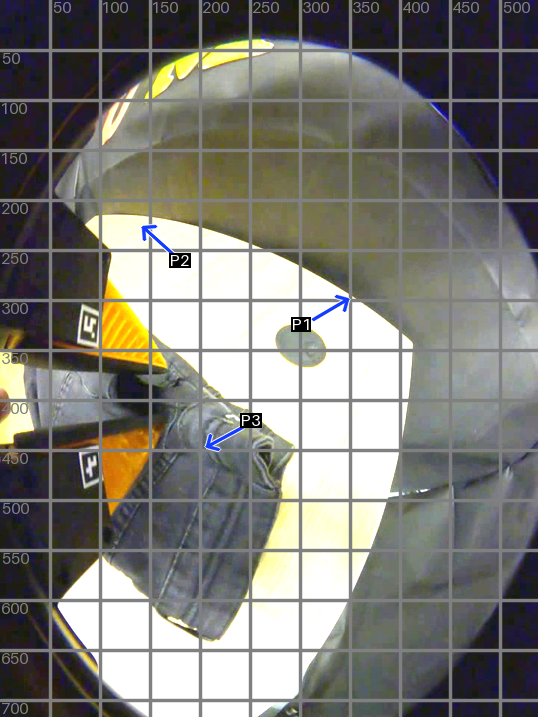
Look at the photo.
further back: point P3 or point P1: point P1
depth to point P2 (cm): 39.2
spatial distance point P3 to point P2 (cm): 50.1
